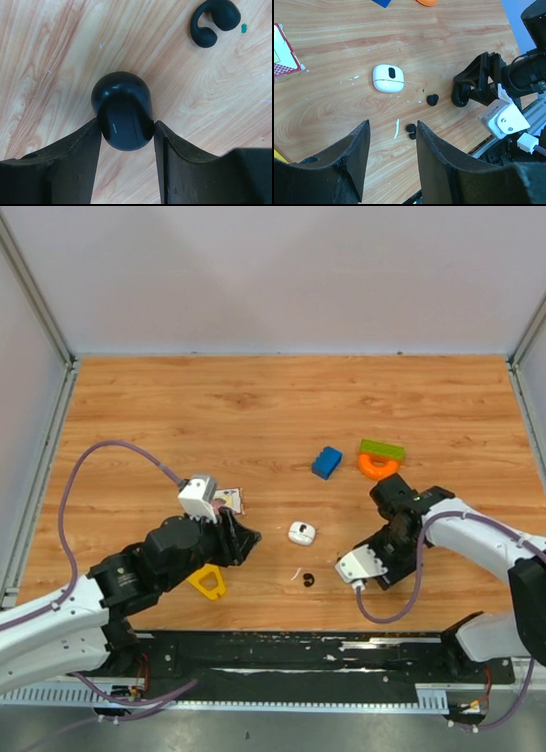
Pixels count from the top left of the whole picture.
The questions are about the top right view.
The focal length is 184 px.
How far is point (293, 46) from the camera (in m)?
0.25
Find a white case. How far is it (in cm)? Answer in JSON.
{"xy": [388, 78], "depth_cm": 29.0}
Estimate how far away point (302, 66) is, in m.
0.24
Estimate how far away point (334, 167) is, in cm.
6.3
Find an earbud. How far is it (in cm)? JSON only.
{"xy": [431, 100], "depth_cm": 34.6}
